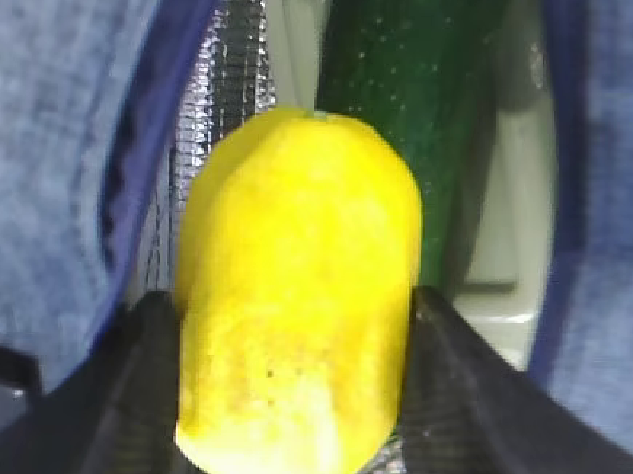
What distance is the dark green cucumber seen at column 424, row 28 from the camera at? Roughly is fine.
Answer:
Maybe 14 cm.
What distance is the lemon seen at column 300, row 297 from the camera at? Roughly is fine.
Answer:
Maybe 11 cm.
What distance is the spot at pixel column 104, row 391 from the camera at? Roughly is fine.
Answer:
Maybe 9 cm.
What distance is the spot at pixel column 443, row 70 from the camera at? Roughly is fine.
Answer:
Maybe 14 cm.
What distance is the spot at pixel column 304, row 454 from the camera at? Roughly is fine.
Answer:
Maybe 11 cm.
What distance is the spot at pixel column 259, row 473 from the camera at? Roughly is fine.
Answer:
Maybe 11 cm.
